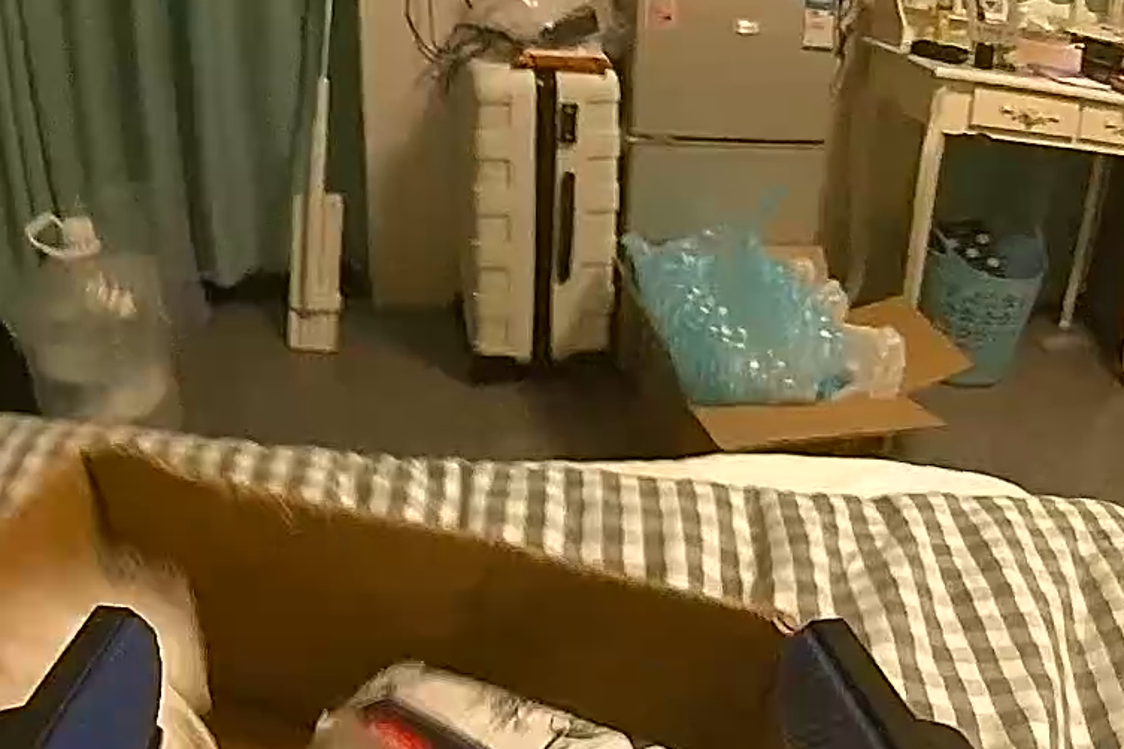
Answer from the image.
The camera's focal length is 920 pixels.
In the real world, how wide is the white suitcase? Answer: roughly 27.5 cm
From this vantage point, how far off is the box at <311, 600>? Answer: roughly 25.4 cm
Compare the depth of the white suitcase and the grey checked blanket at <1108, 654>. Which is farther? Answer: the white suitcase
